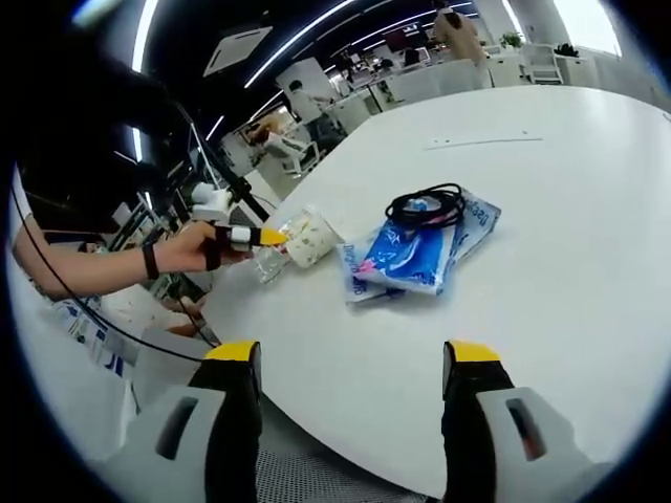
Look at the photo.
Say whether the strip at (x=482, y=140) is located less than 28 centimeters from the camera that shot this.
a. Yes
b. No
b

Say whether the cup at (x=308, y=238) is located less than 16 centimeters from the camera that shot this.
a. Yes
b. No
b

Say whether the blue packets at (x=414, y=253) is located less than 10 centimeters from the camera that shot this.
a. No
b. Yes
a

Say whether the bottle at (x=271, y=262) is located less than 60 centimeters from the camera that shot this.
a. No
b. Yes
b

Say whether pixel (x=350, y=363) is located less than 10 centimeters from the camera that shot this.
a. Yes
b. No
b

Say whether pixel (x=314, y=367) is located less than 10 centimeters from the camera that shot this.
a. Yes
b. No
b

